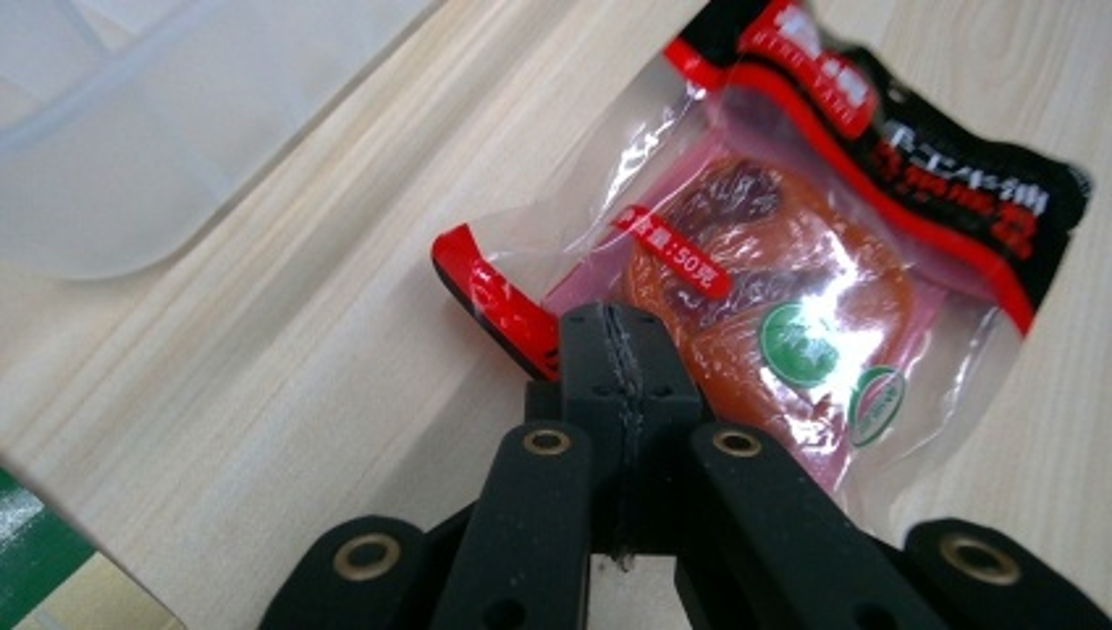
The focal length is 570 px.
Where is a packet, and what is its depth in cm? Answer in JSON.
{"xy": [835, 237], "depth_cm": 11.2}
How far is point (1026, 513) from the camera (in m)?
0.130
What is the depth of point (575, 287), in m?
0.115
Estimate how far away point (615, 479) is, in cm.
7.7
